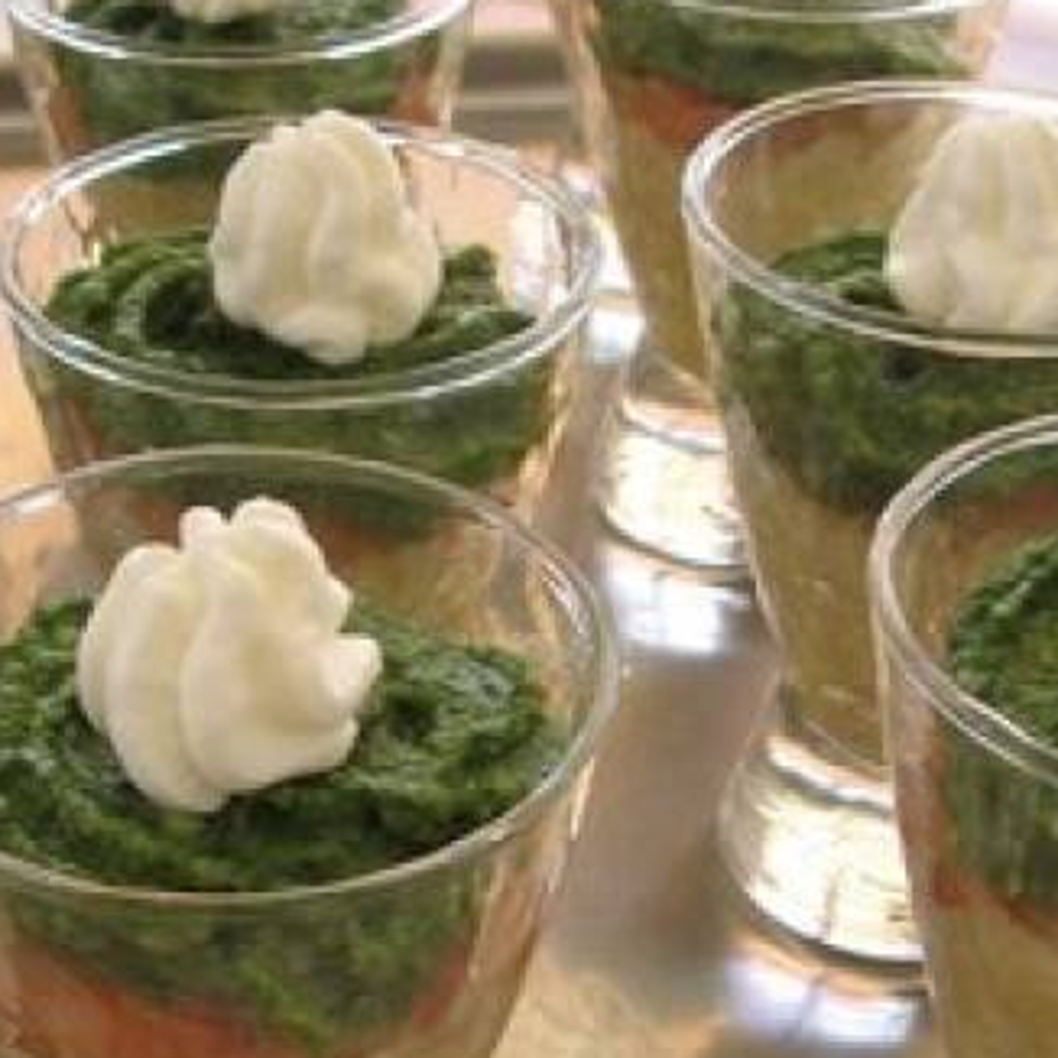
depth of the glass rim seen at (189,900)
[1] 122.2 cm
[2] 61.6 cm
[3] 31.1 cm

[3]

depth of the layered dessert glass seen at (306,400)
[1] 84.4 cm
[2] 185.2 cm
[3] 38.5 cm
[4] 406.1 cm

[3]

depth of the arugula pesto seen at (258,842)
[1] 32.4 cm
[2] 15.5 cm

[1]

